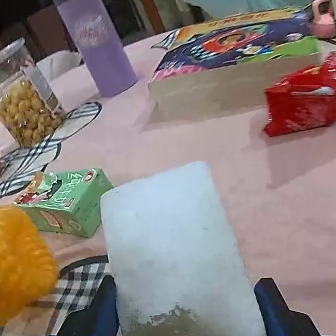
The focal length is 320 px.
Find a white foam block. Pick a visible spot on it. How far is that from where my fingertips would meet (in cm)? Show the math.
Where the fingertips would meet: pixel (189, 289), depth ≈ 12.9 cm
White foam block: pixel (174, 255), depth ≈ 10.7 cm
Forward = object depth - fingertip depth = 10.7 - 12.9 = -2.2 cm
Right of the fingertips ≈ -0.5 cm
Down from the fingertips ≈ -1.8 cm
Straight-line distance = √(forward² + right² + down²) = √((-2.2)² + (-0.5)² + (-1.8)²) = 2.9 cm
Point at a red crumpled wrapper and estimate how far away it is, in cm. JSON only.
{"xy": [309, 100], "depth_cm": 22.2}
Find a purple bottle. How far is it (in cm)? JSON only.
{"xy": [102, 37], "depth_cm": 39.3}
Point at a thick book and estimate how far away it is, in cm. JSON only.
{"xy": [231, 63], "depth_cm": 28.2}
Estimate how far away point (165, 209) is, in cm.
11.6
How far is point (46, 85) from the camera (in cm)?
41.5
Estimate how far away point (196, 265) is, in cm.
10.4
